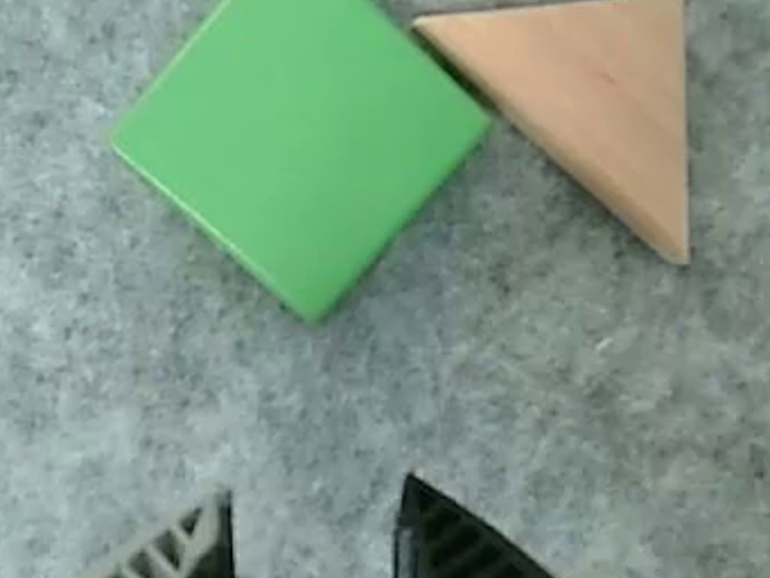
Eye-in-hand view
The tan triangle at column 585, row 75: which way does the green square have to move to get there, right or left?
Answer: Right
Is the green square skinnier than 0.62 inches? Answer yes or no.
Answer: No
